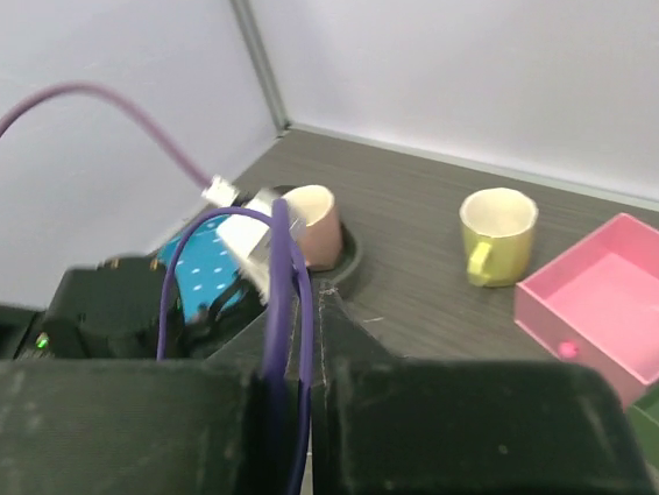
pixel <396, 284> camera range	25.1 inches.
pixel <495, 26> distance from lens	24.0 inches.
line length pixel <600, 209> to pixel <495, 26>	11.5 inches.
